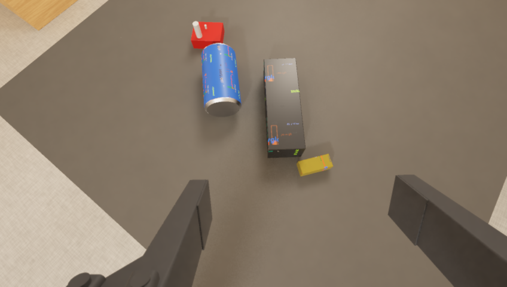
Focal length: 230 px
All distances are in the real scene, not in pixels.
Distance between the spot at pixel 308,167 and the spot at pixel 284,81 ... 15.5 cm
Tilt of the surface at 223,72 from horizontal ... 18 degrees
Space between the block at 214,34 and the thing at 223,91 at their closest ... 4.0 cm
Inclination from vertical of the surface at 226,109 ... 0 degrees
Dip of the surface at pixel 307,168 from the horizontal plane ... 0 degrees
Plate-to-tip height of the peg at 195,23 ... 3.2 cm
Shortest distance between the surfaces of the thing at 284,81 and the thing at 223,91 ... 4.4 cm
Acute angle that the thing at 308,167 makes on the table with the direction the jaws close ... 13 degrees
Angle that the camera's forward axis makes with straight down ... 19 degrees
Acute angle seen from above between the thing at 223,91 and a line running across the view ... 83 degrees
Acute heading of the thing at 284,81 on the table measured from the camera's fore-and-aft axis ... 2 degrees
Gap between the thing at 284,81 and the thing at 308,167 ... 1.1 cm
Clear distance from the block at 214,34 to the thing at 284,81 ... 11.1 cm
